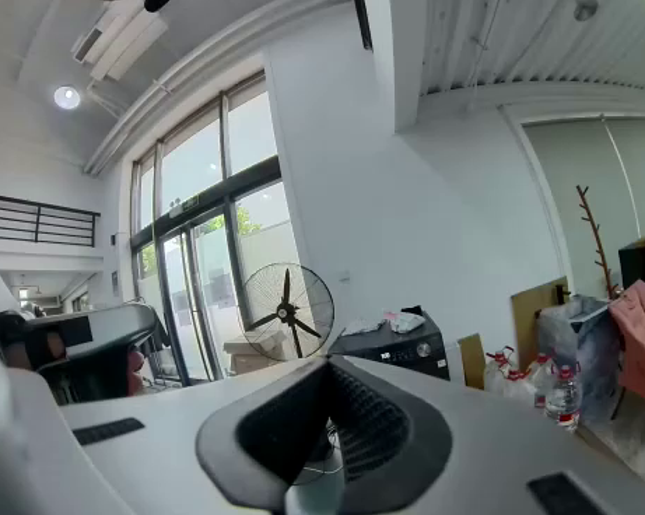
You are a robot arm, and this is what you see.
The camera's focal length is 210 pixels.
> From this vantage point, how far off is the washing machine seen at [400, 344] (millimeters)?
Roughly 1128 millimeters.
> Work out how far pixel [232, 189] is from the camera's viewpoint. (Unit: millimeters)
Roughly 3127 millimeters.
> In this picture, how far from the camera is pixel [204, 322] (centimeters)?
Its depth is about 324.3 centimeters.
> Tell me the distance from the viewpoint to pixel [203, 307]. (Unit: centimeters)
I'd say 330.9 centimeters.
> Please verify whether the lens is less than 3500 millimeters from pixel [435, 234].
Yep
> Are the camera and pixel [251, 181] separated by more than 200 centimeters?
Yep
